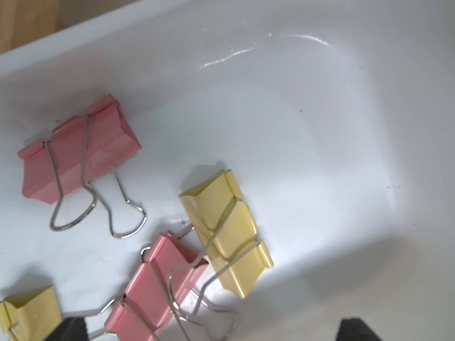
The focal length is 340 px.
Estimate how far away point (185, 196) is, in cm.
15.6
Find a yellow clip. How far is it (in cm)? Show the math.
Position in the image: (209, 199)
Opposite edges: (204, 182), (253, 284)
Span in pixels = √((253 − 204)² + (284 − 182)²) = 113 px
Physical span ≈ 5.1 cm
Distance = focal length × physical span / span in pixels = 340 × 5.1 / 113 = 15.3 cm
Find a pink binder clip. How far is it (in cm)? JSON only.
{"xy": [92, 142], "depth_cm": 14.8}
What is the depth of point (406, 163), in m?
0.159
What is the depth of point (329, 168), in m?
0.169
